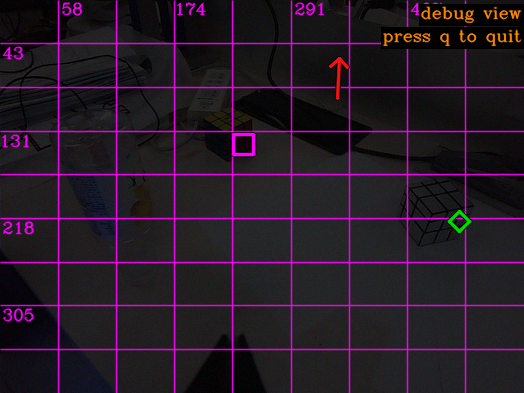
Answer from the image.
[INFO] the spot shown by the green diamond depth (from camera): 46.0 centimetres
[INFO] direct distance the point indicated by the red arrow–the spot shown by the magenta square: 26.2 centimetres
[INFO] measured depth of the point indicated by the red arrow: 70.6 centimetres
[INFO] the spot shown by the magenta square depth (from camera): 61.7 centimetres
